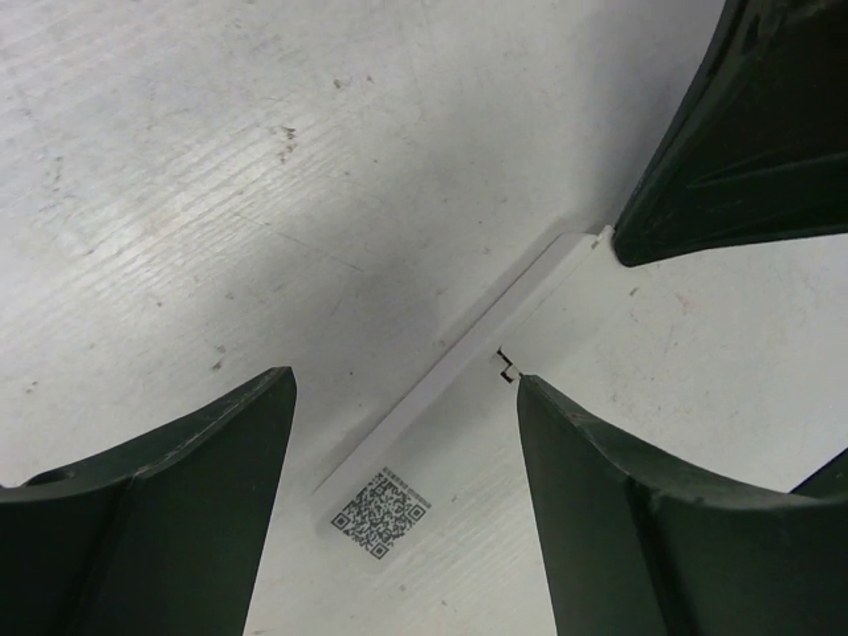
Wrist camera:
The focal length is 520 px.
The QR label @ column 387, row 506 sits 2.3 inches from the gripper's fingertips.
